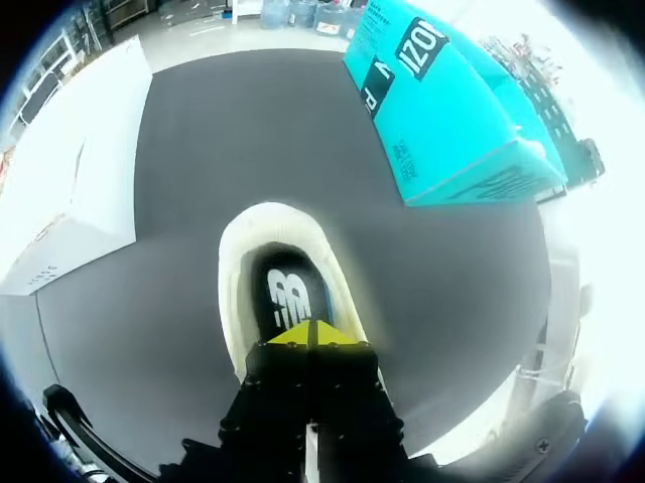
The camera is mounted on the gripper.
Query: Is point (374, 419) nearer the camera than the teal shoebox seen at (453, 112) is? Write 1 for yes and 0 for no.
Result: 1
